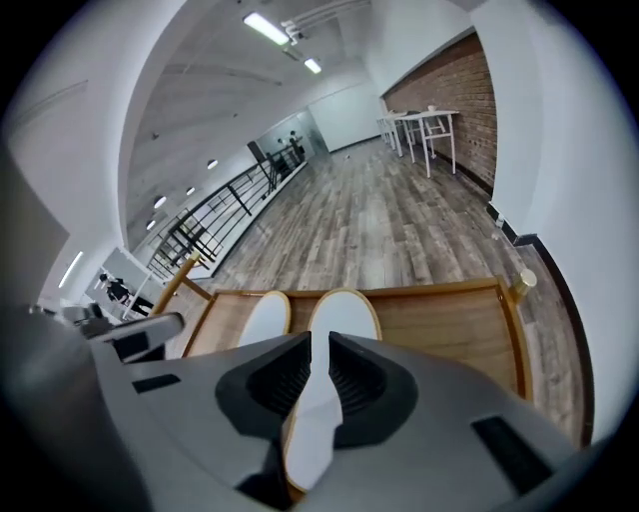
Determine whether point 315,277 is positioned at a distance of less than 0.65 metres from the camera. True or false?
False.
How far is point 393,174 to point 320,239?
About 1.50 metres.
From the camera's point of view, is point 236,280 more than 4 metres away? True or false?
False.
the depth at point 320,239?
About 1.56 metres.
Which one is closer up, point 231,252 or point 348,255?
Point 348,255.
